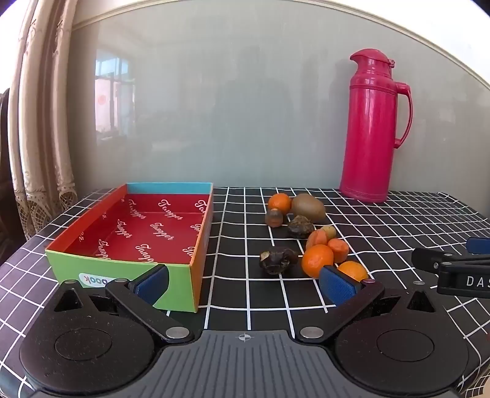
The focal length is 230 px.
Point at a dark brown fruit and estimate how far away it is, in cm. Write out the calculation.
Location: (276, 260)
Endpoints: (262, 268), (291, 249)
Size in the image = sqrt((291 - 262)^2 + (268 - 249)^2) = 35 px
Physical size ≈ 4.0 cm
Depth = focal length * physical size / size in the image = 230 * 4.0 / 35 = 26.3 cm
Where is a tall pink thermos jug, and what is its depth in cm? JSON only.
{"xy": [371, 143], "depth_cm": 45.9}
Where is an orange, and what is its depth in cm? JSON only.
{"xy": [318, 256], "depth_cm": 24.2}
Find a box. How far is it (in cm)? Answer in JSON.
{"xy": [143, 226], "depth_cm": 35.6}
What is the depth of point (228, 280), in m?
0.250
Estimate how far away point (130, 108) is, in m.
0.517
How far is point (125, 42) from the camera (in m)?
0.439
